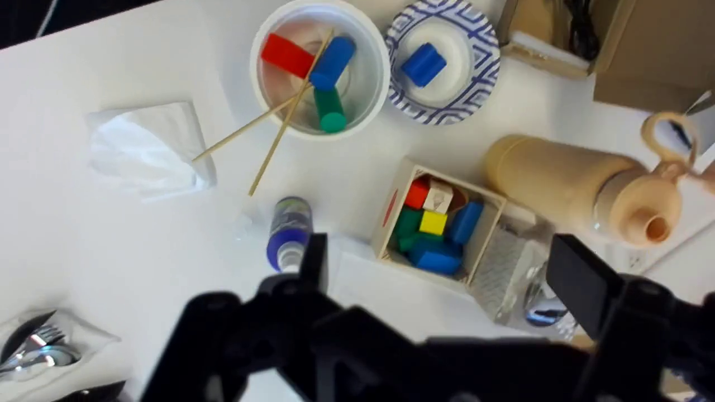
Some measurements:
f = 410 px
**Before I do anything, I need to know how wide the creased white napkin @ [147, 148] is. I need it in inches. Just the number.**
5.2

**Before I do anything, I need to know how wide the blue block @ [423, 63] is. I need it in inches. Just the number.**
1.8

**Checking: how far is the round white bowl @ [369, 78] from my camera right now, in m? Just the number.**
0.490

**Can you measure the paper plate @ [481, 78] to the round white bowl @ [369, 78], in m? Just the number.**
0.145

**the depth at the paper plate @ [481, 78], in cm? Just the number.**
52.0

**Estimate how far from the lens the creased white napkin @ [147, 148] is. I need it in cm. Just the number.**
48.4

